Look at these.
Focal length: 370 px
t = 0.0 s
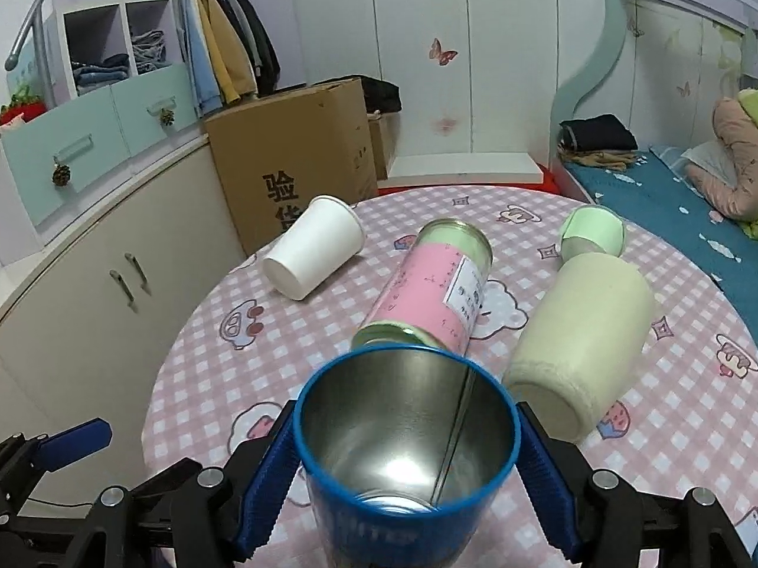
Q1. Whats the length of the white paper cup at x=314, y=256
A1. 10.4 centimetres.

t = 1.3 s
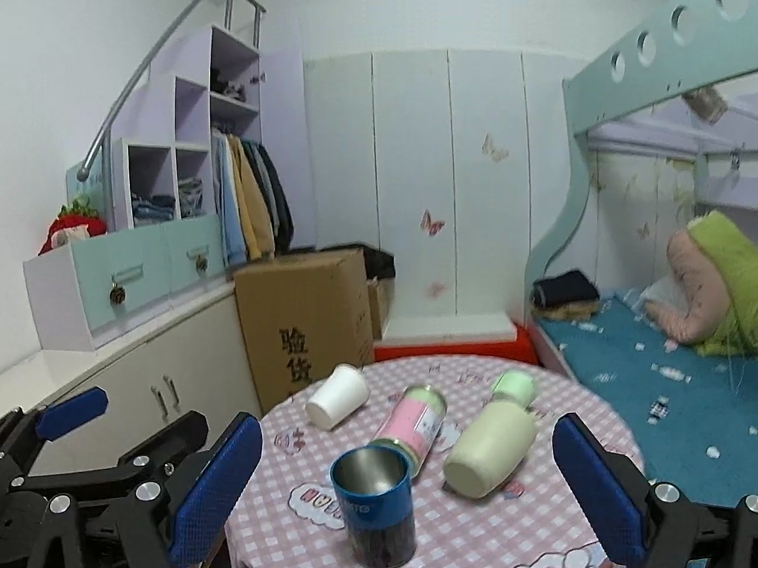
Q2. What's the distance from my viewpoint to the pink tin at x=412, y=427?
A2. 40.9 centimetres.

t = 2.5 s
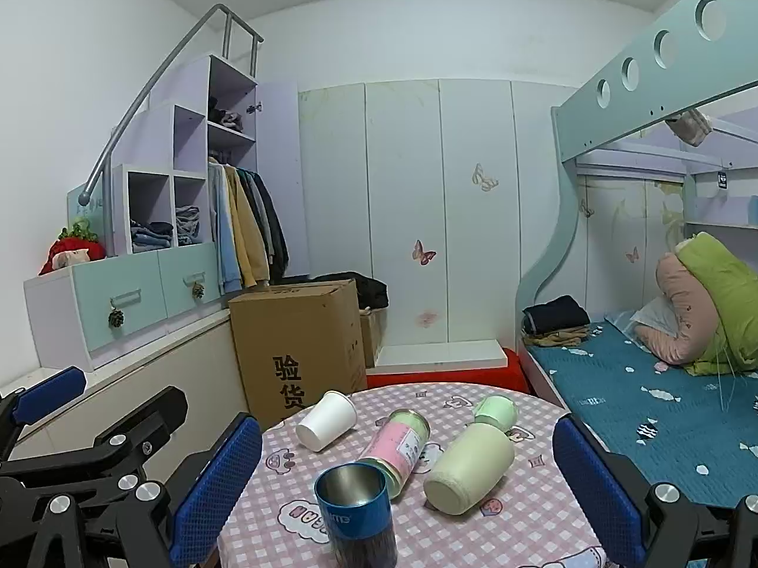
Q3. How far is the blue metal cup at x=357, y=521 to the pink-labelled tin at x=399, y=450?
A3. 16.2 centimetres.

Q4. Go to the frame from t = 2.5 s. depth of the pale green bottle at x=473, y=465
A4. 37.4 centimetres.

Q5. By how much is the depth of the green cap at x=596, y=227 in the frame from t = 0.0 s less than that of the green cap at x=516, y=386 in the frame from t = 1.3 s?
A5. 21.2 centimetres.

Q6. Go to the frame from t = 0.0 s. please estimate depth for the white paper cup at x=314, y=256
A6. 31.4 centimetres.

